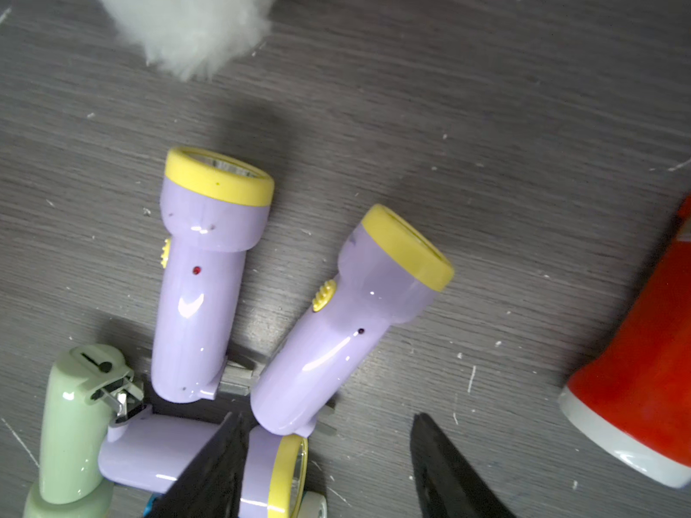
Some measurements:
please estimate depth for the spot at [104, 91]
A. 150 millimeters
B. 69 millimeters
A

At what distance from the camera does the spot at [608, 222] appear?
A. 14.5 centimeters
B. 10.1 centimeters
A

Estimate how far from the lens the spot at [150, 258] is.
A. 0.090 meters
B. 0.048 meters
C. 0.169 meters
C

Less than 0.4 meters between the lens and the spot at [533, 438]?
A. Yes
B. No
A

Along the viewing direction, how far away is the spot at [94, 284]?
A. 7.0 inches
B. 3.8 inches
A

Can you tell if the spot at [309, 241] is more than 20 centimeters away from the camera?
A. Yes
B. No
B

